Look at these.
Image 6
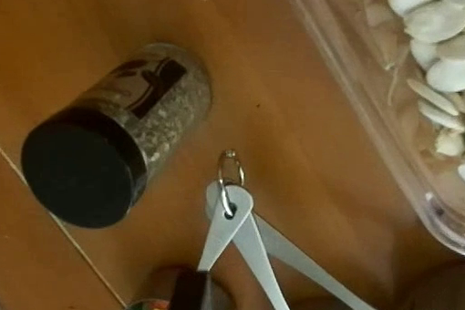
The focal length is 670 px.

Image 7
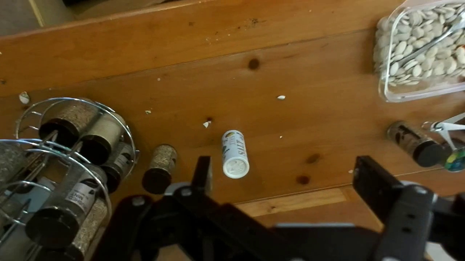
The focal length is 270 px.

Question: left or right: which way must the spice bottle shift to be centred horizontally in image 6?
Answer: right

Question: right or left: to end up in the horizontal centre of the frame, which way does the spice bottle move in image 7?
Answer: right

